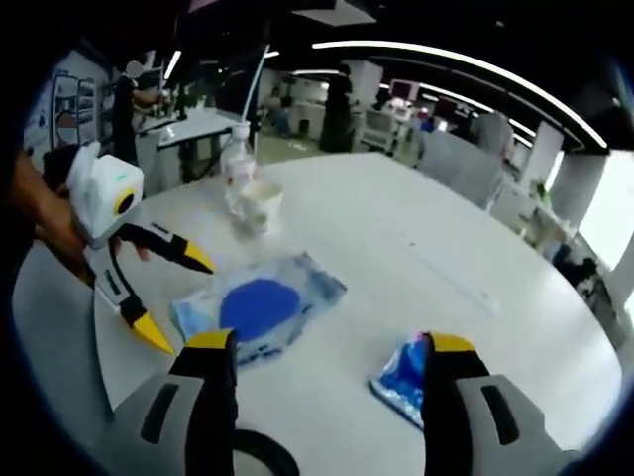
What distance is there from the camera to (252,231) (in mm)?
352

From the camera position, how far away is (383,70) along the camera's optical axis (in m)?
4.166

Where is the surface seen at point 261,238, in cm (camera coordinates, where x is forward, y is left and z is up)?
(36.1, 11.6, 0.5)

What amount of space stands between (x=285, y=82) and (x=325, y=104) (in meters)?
2.193

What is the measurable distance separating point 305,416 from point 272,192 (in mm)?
334

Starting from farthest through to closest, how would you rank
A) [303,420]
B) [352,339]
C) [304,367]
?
[352,339] → [304,367] → [303,420]

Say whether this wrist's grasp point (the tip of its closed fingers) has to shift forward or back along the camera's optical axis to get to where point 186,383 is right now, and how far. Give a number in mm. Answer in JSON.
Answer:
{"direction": "back", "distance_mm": 80}

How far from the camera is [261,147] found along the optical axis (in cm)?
318.4

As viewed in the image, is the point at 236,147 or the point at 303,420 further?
the point at 236,147

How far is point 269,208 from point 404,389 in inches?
12.60

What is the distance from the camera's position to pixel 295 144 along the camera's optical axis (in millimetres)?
3545

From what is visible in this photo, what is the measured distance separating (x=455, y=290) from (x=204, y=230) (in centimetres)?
48.6

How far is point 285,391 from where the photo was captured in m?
0.180

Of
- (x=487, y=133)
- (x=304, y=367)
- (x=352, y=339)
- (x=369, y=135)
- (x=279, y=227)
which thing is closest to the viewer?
(x=304, y=367)

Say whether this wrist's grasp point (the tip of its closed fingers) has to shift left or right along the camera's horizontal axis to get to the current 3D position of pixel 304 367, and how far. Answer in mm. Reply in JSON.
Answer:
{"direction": "left", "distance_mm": 36}

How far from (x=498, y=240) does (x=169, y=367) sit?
2.831 feet

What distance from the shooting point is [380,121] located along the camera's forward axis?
99.55 inches

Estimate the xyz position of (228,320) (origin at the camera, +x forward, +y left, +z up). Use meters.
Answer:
(0.220, 0.118, -0.096)

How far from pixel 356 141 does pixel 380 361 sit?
358.3cm

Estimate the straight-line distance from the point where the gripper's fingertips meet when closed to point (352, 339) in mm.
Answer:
136

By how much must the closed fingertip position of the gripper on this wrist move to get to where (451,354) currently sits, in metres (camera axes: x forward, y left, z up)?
(-0.047, -0.051, -0.001)

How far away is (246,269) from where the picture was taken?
0.987 feet

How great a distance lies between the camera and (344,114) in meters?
3.052

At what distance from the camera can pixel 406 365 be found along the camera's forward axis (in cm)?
19.5

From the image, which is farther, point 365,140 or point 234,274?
point 365,140

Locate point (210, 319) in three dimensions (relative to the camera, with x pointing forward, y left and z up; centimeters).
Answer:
(21.9, 14.4, -9.7)
